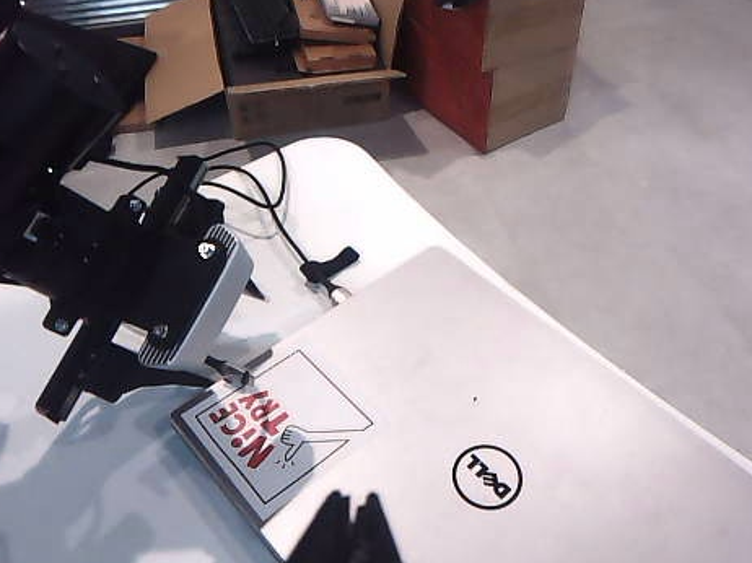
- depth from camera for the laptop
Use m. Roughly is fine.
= 0.42
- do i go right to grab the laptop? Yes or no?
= yes
